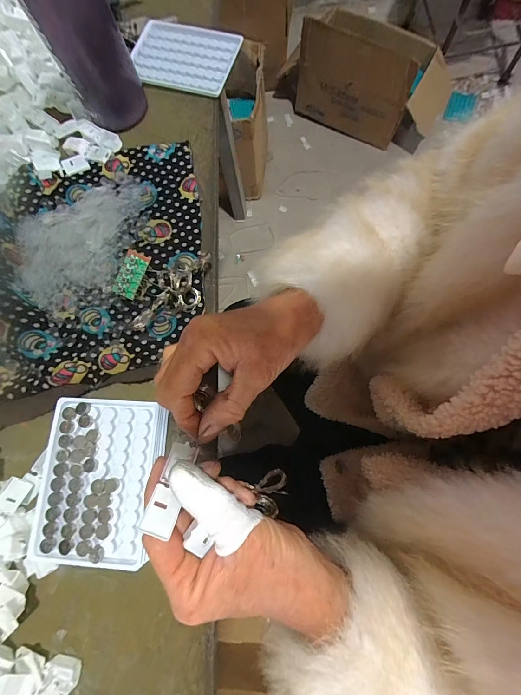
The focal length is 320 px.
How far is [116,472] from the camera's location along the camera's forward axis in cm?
26.8

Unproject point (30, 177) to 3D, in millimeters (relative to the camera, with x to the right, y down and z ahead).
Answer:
(-259, -192, 356)

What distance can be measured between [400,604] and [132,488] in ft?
0.687

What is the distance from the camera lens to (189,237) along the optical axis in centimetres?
33.7

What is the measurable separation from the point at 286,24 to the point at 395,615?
1620 mm

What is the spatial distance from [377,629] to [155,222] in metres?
0.387

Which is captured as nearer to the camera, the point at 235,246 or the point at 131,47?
the point at 131,47

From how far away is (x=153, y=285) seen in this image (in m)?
0.328

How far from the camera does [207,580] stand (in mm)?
178

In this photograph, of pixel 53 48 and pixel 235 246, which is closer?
pixel 53 48

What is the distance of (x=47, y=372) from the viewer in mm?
304

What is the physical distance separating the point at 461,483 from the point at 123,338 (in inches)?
11.86

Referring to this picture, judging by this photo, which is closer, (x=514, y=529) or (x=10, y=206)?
(x=514, y=529)

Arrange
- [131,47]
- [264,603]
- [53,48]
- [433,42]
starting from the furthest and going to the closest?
[433,42], [131,47], [53,48], [264,603]

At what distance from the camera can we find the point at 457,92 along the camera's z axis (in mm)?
1133

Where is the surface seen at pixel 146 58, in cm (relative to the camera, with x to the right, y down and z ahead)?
(-14.4, -36.8, 40.1)

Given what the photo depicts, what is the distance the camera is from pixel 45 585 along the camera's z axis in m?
0.276

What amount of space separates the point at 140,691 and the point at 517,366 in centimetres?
35.9

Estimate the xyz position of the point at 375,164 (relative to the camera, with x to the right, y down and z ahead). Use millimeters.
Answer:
(443, -704, 1212)

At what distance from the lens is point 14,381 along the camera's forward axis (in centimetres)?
30.7

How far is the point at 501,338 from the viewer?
190mm

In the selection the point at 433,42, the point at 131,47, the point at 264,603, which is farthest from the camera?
the point at 433,42

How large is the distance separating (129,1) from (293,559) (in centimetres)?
68.9
